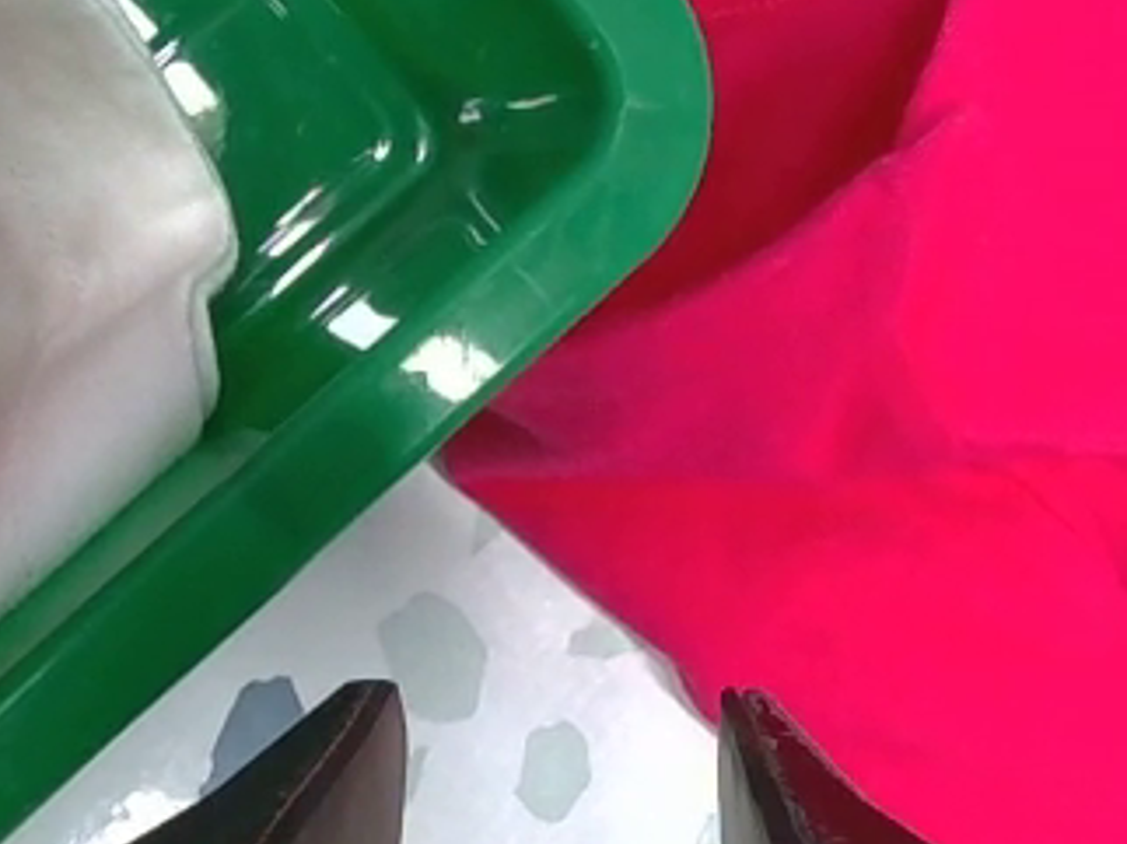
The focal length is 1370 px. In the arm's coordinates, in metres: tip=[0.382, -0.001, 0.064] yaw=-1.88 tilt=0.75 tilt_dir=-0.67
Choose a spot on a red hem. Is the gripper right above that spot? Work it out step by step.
Red hem: at (1065, 520)
Spot straight below the gripper: (450, 606)
Error right in the image ≈ 0.106 m
Error up in the image ≈ 0.008 m
Image right, in the arm's axes = (cos(yaw), sin(yaw)) = (cos(-1.88), sin(-1.88)) = (-0.304, -0.953)
Image up, in the arm's axes = (-sin(yaw), cos(yaw)) = (0.953, -0.304)
Move = error right × image right + error up × image up = 0.106 × (-0.304, -0.953) + 0.008 × (0.953, -0.304) = (-0.025, -0.103) m
Goal = tip + move = (0.382, -0.001) + (-0.025, -0.103) = (0.357, -0.104) m
Distance to move = √((-0.025)² + (-0.103)²) = 0.106 m
Lined up (within 0.02 m)? 0.106 ≥ 0.02, so no
